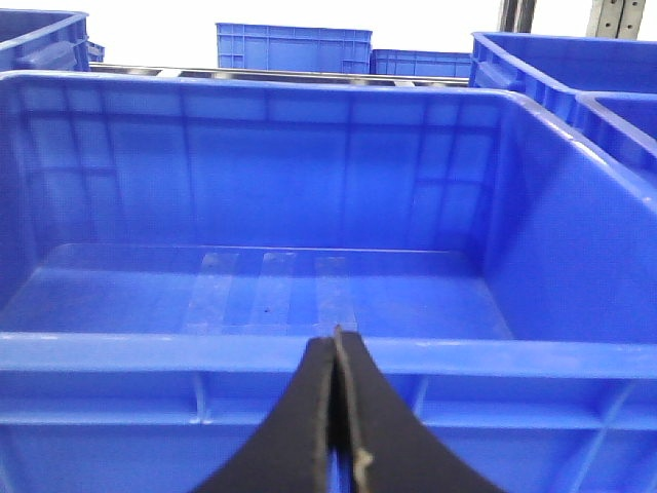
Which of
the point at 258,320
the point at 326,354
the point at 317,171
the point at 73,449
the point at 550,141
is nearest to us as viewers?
the point at 326,354

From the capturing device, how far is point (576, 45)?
0.732 metres

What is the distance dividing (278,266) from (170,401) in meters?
0.307

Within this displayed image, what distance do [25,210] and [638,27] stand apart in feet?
4.644

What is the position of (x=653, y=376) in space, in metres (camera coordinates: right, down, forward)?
(0.099, 0.043, 0.154)

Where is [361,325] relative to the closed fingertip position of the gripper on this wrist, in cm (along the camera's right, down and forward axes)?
(2.7, 4.1, 29.3)

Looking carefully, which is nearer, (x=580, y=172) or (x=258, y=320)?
(x=580, y=172)

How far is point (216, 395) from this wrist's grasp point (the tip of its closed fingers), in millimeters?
63

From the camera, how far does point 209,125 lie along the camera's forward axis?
1.402ft

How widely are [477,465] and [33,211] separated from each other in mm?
411

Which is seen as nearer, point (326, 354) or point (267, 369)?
point (326, 354)

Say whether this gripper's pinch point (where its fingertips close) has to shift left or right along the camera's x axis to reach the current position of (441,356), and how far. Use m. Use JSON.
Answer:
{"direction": "right", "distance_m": 0.033}

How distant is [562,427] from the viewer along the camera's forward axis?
0.170m

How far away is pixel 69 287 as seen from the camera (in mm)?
428

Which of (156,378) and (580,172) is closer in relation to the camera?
(156,378)

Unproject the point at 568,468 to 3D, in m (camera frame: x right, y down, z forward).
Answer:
(0.091, 0.087, 0.190)

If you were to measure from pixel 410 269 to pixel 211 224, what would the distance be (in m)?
0.192

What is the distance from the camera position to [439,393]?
0.540 feet

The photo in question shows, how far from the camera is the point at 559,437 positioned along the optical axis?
0.180 metres

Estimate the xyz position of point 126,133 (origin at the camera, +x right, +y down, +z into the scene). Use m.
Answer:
(-0.167, -0.086, 0.429)

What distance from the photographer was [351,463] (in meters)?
0.076

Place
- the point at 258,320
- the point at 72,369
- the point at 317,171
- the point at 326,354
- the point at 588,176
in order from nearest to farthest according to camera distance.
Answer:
the point at 326,354
the point at 72,369
the point at 588,176
the point at 258,320
the point at 317,171

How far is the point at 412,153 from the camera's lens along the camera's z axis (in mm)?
449

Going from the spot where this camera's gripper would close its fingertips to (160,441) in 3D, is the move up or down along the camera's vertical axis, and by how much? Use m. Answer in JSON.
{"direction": "down", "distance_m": 0.038}

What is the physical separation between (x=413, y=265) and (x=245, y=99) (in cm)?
21.5

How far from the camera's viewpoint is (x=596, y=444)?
17.8cm

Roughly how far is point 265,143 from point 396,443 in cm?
38.6
